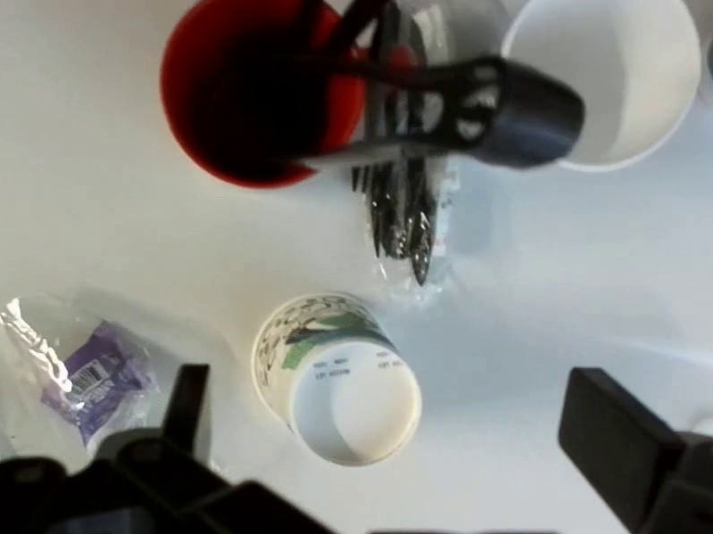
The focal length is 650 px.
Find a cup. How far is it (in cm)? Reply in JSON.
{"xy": [252, 110], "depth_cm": 33.5}
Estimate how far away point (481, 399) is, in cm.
42.1
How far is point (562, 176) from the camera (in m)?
0.406
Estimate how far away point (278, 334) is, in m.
0.369
